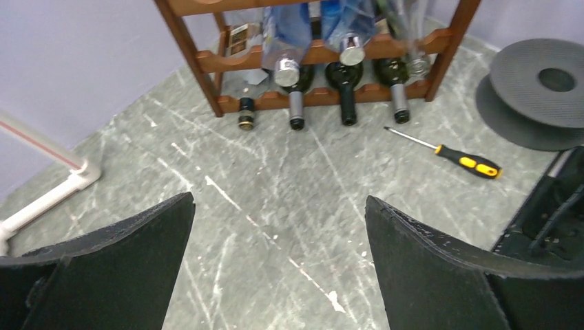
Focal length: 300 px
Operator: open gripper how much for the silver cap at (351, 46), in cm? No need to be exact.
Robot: 3
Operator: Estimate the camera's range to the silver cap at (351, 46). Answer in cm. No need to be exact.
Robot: 41
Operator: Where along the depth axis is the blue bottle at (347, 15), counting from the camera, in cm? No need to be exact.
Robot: 44
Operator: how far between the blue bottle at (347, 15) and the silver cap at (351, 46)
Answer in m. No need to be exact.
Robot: 0.06
